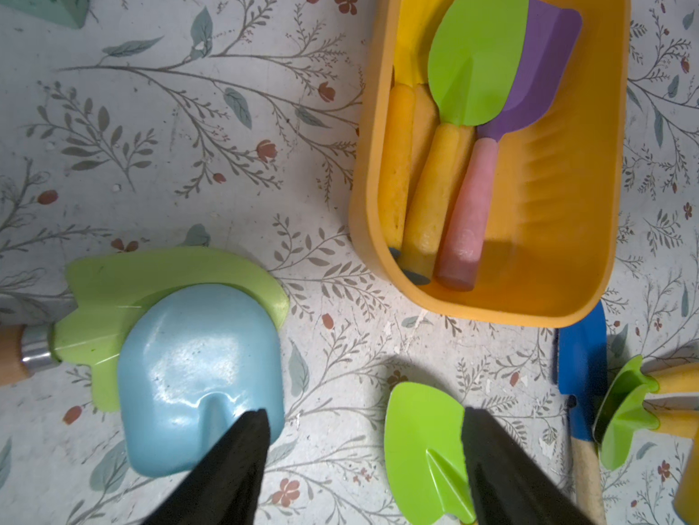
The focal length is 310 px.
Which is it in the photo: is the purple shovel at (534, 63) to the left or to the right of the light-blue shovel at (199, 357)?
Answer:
right
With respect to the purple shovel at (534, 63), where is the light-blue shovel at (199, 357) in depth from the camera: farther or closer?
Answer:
closer
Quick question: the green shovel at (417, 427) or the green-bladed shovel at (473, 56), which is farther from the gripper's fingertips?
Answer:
green-bladed shovel
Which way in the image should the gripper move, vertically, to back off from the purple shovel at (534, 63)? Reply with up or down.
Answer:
down
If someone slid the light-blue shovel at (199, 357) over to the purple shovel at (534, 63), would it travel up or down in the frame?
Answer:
up
